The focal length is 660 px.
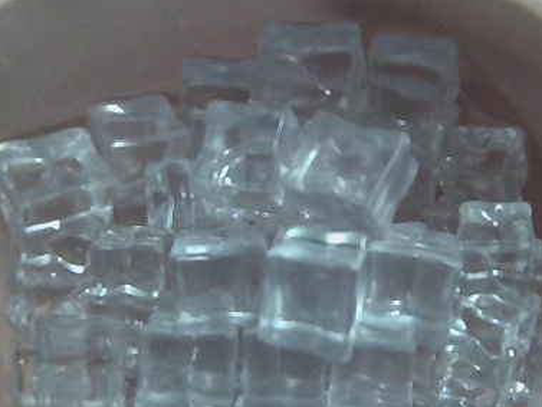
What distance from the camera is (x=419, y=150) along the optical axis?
16.1cm

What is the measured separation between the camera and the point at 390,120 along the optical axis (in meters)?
0.158

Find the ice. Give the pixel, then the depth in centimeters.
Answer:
(321, 299), 15.7 centimeters

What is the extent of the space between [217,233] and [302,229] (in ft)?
0.071

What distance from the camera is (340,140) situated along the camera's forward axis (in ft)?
0.507

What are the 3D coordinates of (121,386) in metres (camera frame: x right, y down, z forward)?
(-0.040, 0.049, 0.178)

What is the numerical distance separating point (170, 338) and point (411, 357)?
62 millimetres

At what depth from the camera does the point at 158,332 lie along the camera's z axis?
0.173 m

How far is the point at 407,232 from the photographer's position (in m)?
0.162

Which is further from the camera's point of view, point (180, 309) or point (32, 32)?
point (180, 309)

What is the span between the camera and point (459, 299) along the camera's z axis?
0.539ft

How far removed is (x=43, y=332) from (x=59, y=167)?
0.150 feet

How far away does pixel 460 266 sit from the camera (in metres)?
0.158

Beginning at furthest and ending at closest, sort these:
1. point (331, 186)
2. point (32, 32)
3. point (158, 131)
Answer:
point (158, 131) → point (331, 186) → point (32, 32)

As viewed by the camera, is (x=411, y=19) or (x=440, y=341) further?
(x=440, y=341)

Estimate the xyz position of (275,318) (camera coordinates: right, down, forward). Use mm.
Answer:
(1, 28, 160)

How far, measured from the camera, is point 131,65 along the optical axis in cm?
16.8
